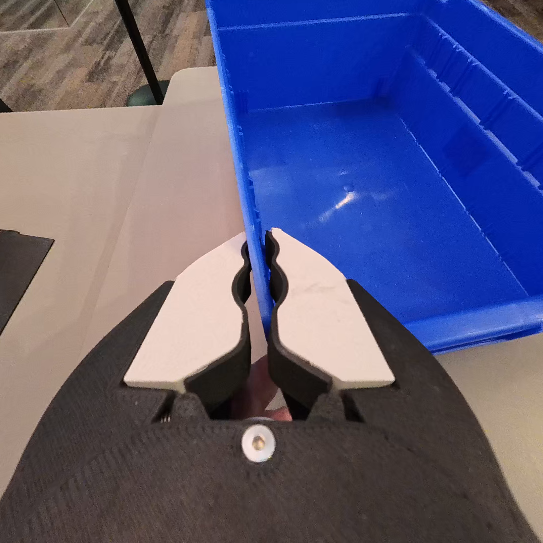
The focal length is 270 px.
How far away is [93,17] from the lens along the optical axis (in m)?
2.108

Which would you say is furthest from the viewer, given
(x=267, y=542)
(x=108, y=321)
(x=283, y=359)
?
(x=108, y=321)

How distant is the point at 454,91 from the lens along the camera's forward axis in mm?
234

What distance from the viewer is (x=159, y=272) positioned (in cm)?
22.6

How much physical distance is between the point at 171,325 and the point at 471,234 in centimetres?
25.4

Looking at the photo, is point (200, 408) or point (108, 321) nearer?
point (200, 408)

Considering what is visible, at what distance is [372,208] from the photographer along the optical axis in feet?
0.804

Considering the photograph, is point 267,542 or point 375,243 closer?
point 267,542

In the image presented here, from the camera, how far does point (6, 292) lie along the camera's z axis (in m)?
0.271

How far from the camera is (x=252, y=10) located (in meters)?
0.216

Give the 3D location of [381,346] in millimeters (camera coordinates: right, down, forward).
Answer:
(29, 19, 74)

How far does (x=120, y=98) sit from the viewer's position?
156.2 centimetres

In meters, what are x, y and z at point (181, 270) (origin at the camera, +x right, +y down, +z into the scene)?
(-0.078, -0.002, 0.227)

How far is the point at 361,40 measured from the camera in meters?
0.253

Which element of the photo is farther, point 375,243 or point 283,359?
point 375,243

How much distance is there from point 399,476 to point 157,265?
0.222m

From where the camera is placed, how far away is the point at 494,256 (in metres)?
0.222

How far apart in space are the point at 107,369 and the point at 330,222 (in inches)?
8.15

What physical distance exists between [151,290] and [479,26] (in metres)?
0.332

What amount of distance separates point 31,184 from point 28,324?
0.203 m

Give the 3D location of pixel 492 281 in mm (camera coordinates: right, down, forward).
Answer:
(165, 7, 213)

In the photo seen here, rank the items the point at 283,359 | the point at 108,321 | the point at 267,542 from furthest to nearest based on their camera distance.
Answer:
the point at 108,321 > the point at 283,359 > the point at 267,542

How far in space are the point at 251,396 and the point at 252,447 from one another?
137 mm
